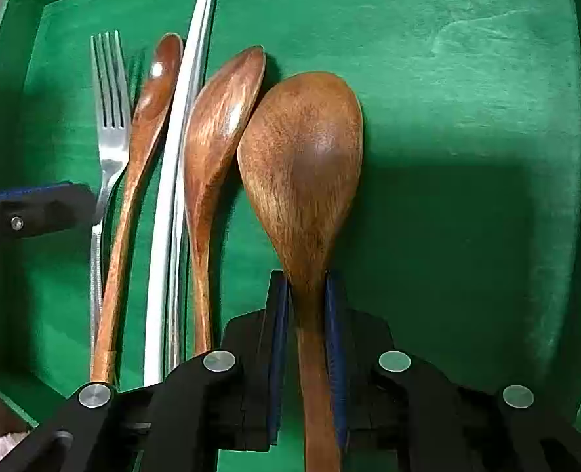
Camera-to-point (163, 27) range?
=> 169 millimetres.
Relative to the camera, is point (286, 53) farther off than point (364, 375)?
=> Yes.
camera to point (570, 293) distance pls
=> 111 millimetres.
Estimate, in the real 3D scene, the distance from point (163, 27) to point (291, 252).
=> 132 millimetres.
